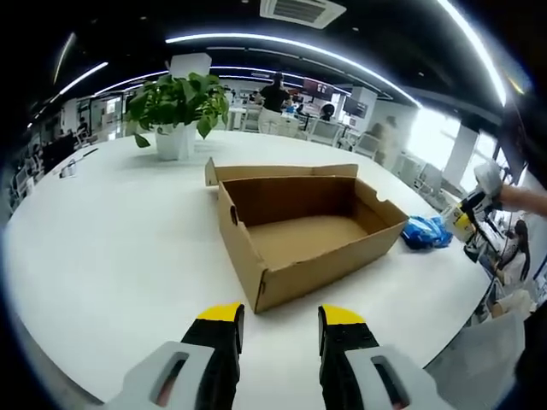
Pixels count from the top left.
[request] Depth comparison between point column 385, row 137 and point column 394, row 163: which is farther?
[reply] point column 394, row 163
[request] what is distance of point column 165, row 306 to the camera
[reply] around 0.5 feet
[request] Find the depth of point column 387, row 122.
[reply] around 8.1 feet
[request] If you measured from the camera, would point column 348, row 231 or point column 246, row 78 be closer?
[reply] point column 348, row 231
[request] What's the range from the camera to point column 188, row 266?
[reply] around 0.7 feet
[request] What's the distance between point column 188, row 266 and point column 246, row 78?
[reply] around 20.9 feet
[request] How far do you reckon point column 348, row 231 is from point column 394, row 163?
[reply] around 13.3 feet
